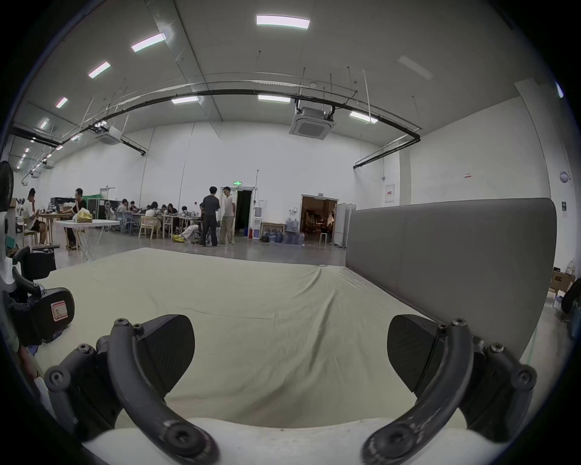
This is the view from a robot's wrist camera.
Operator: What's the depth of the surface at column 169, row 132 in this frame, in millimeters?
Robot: Estimated at 6106 mm.
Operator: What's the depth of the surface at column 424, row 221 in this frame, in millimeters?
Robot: Estimated at 628 mm.
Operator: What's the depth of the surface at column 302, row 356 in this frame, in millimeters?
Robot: Estimated at 386 mm.
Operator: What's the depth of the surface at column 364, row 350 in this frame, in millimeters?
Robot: Estimated at 402 mm.
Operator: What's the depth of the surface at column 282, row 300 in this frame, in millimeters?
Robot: Estimated at 734 mm.
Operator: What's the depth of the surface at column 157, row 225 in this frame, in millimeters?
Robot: Estimated at 4396 mm.
